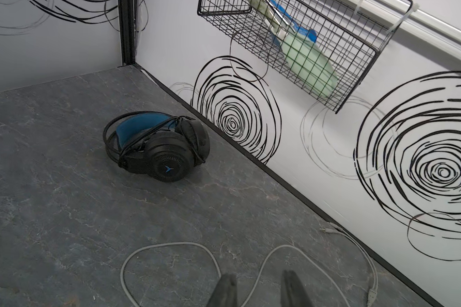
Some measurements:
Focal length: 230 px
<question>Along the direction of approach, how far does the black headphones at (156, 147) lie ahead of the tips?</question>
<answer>About 336 mm</answer>
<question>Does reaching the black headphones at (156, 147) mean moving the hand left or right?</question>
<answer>Left</answer>
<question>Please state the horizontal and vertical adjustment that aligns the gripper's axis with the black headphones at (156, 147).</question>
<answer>Left 189 mm, down 103 mm</answer>
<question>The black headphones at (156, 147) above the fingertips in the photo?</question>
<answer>Yes</answer>
